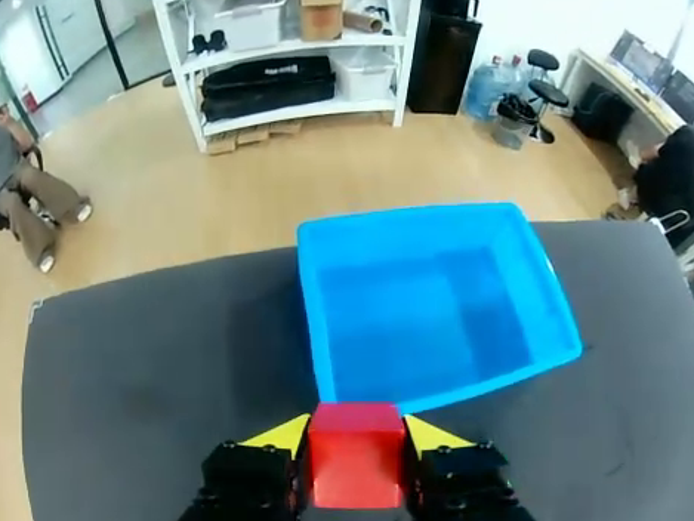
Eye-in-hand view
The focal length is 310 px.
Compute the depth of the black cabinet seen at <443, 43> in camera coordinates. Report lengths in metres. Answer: 1.339
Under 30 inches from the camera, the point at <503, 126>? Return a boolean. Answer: False
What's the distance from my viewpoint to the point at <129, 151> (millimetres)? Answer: 1656
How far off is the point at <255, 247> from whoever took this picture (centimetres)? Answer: 123.8
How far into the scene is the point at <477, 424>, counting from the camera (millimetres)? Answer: 241
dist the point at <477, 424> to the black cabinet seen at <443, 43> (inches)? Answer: 70.2
